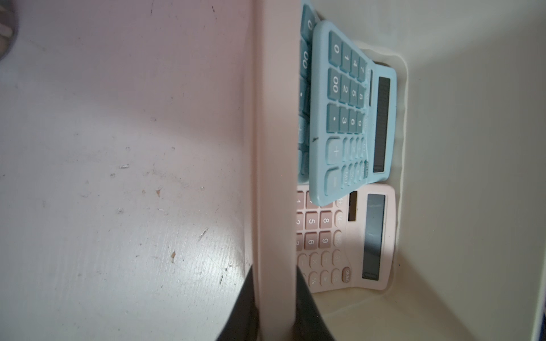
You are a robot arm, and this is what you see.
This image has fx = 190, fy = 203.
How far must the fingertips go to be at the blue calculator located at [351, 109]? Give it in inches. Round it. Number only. 5
